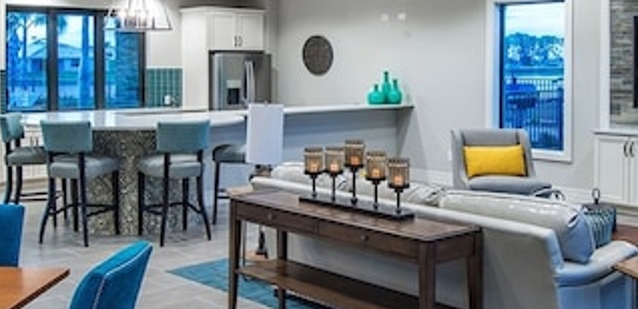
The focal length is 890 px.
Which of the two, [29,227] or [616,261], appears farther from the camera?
[29,227]

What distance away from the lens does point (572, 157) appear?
904cm

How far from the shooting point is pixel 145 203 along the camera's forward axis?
7411mm

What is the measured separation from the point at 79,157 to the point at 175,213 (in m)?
1.16

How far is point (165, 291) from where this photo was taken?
5469mm

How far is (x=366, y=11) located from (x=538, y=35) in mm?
2217

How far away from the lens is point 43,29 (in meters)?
10.4

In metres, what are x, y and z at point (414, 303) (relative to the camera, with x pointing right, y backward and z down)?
(0.43, -4.16, 0.69)

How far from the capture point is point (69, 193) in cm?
818

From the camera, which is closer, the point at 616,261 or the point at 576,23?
the point at 616,261

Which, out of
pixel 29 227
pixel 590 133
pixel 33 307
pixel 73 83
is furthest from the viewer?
pixel 73 83

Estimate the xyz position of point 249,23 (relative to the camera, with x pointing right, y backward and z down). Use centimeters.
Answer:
(-90, -1160, -171)

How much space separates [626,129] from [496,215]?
506 cm

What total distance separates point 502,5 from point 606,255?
601cm

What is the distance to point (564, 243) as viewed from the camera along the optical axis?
12.6 feet

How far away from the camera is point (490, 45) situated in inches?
381

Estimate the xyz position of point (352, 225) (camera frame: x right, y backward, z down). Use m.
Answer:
(0.14, -4.04, 0.32)

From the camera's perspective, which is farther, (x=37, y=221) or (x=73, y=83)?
(x=73, y=83)

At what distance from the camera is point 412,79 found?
34.3 feet

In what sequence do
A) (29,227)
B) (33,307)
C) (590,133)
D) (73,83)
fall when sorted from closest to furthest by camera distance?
(33,307), (29,227), (590,133), (73,83)

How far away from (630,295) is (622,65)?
4.80 meters

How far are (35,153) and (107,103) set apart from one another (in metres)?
3.68

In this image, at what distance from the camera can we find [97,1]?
1064 centimetres
